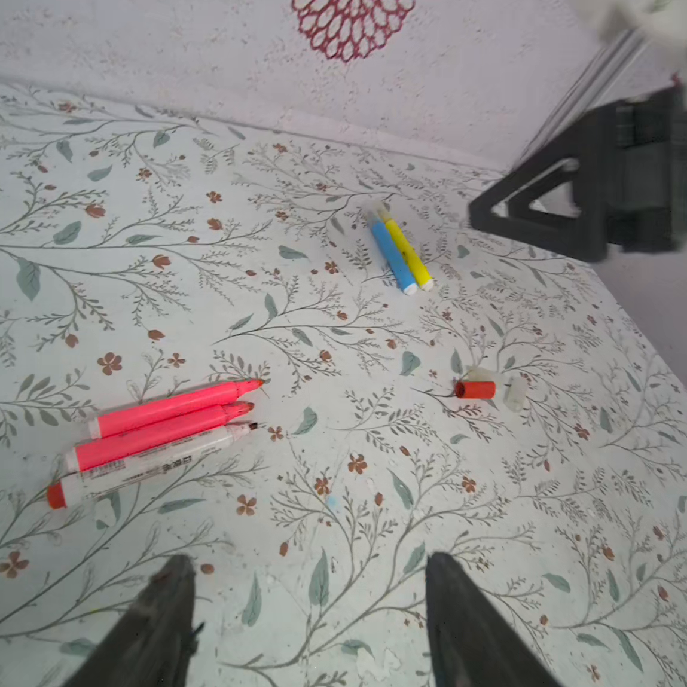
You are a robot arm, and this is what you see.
If you push the pinkish-red pen seen at column 122, row 420 toward the centre of the photo, on which side of it are you, left or right?
Answer: left
Considering only the yellow pen seen at column 405, row 249 and the white pen seen at column 91, row 482, is the white pen seen at column 91, row 482 in the foreground or the background?
Answer: the foreground
Suppose a tracker confused the two and placed the yellow pen seen at column 405, row 249 at the white pen seen at column 91, row 482's location. In the image, is its error toward the right or left?
Answer: left
If the yellow pen seen at column 405, row 249 is dragged toward the red cap seen at column 55, row 495, which side of the yellow pen seen at column 405, row 249 leads, left or right?
Answer: left
To line up the gripper with the white pen seen at column 91, row 482, which way, right or left, should the white pen seen at column 91, row 482 be moved in the camera's view?
Answer: right
